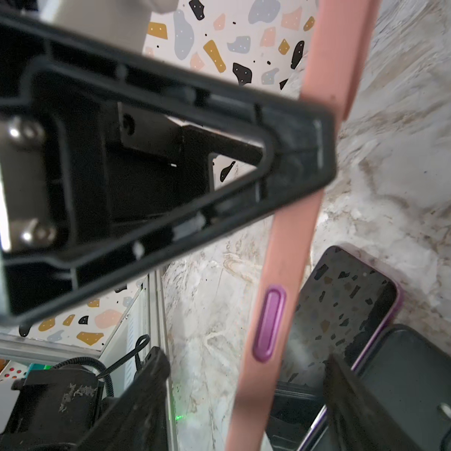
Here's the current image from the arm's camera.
**If this picture were projected onto a screen, which side would the pink case at 347,17 be on for the audience in front: left or right?**
right

**Does the right side of the frame lie nearer to the bare phone at 349,298 than the left side does?**
yes

**To bring the bare phone at 349,298 within the gripper's grasp, should the gripper travel toward the camera image's right side?**
yes

**Could the gripper sweep through the whole right half of the photo and hit the part of the pink case at 347,17?**
yes

